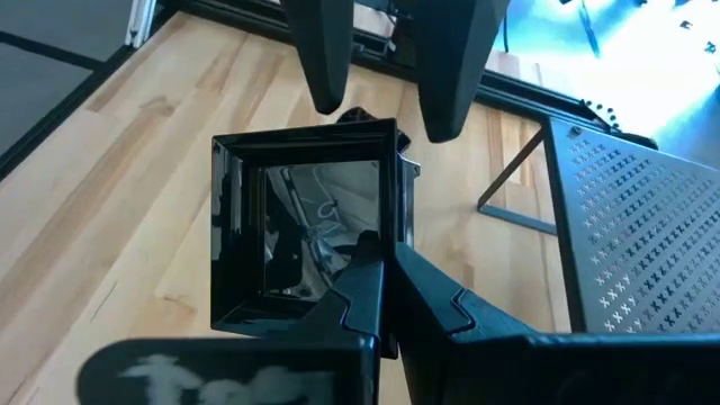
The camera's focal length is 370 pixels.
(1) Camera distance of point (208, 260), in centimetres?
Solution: Point (208, 260) sits about 35.8 centimetres away.
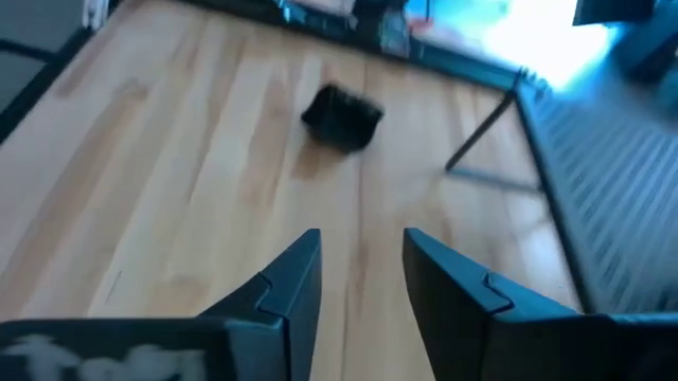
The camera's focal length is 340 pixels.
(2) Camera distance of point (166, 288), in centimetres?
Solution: Point (166, 288) sits about 30.9 centimetres away.
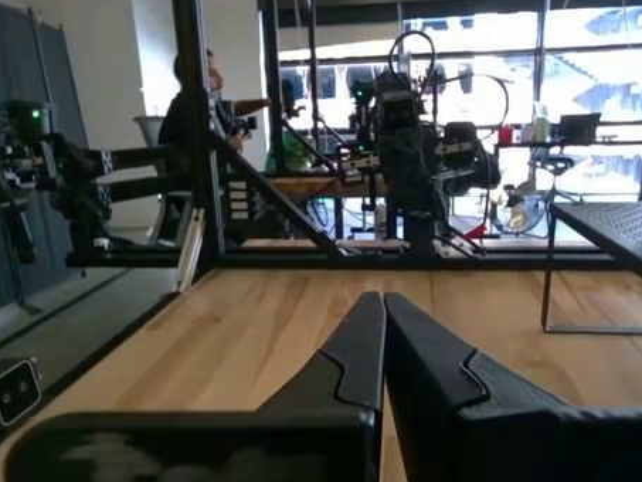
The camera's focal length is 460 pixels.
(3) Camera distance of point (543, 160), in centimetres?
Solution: Point (543, 160) sits about 437.0 centimetres away.
